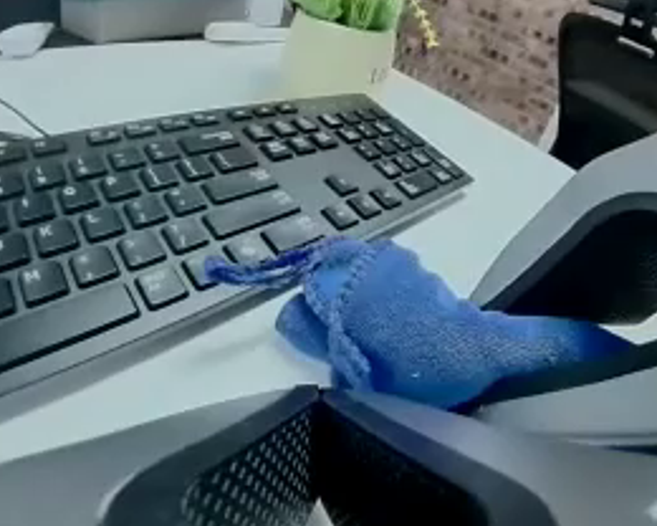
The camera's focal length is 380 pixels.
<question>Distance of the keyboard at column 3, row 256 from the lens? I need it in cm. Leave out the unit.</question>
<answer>11.3</answer>
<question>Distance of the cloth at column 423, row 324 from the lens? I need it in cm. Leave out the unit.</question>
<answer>11.7</answer>
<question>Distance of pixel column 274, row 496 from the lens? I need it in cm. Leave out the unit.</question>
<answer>8.6</answer>
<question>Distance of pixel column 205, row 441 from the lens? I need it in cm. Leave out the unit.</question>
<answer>7.5</answer>
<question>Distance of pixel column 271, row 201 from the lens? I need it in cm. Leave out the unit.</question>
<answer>18.0</answer>
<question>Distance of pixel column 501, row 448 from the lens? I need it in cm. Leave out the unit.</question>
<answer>7.0</answer>
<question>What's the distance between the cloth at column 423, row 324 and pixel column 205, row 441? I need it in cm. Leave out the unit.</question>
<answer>7.1</answer>
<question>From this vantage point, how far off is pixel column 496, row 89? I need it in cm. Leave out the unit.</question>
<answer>186.4</answer>
